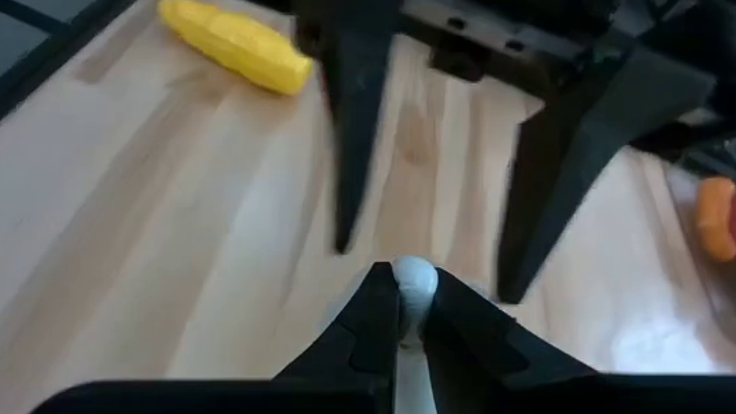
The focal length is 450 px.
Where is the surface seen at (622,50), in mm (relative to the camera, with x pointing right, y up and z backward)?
(79, 48, -135)

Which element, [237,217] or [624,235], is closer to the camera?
[237,217]

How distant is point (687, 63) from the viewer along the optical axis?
126 millimetres

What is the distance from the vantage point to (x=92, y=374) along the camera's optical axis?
0.663 ft

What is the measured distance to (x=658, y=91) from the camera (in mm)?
119

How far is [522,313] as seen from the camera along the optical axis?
320 mm

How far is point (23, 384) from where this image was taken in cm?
19.1

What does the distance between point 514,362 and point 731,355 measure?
45.1 centimetres

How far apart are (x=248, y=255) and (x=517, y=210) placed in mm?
175

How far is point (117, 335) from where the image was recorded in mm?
215

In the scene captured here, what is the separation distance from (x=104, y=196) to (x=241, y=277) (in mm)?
90

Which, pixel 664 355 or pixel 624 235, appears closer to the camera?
pixel 664 355

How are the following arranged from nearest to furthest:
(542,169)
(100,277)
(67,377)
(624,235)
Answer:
(542,169) < (67,377) < (100,277) < (624,235)

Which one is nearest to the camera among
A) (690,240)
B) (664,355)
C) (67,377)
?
(67,377)

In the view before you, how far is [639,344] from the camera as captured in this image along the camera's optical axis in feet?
1.139

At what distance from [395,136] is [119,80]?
20.8 centimetres

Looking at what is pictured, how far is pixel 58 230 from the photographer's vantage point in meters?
0.233

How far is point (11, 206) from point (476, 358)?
10.25 inches

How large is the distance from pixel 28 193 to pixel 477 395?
0.264 m

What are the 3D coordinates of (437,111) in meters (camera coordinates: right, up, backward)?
(0.067, 0.090, -0.424)

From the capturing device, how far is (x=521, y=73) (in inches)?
19.63

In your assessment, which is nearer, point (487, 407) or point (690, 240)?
point (487, 407)

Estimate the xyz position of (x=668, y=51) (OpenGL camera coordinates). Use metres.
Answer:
(0.092, 0.048, -0.134)
